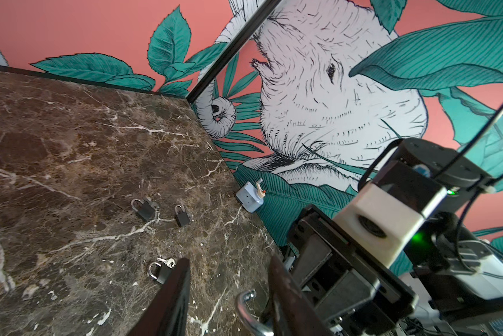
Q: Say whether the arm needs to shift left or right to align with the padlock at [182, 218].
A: Left, I think.
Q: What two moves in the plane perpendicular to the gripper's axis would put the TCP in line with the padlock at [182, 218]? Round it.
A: You'd move 4 inches left and 10 inches down.
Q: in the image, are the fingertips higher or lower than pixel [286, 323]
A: In the image, the fingertips appear higher than pixel [286, 323].
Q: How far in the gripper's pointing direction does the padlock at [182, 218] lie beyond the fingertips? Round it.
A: About 12 inches, forward only.
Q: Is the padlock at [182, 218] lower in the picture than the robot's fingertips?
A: No.
